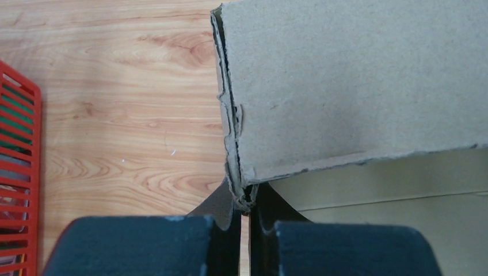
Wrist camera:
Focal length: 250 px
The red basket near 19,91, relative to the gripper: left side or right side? Hmm, left.
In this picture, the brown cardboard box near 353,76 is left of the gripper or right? Going by the photo, right.
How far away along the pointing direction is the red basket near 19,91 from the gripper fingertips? Approximately 15.6 centimeters.
